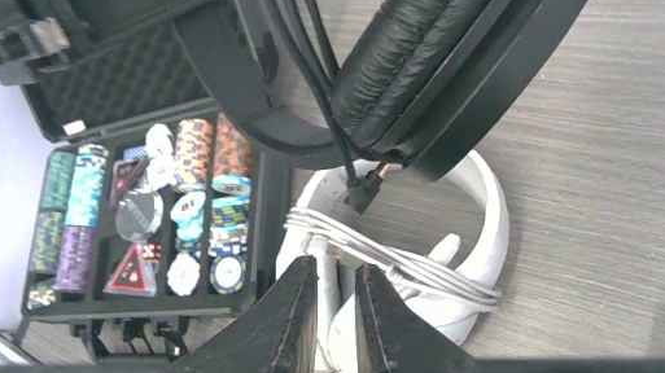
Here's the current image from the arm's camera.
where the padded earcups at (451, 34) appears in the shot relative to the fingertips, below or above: above
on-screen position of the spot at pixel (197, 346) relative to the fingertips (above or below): below
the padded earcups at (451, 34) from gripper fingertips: 71 millimeters
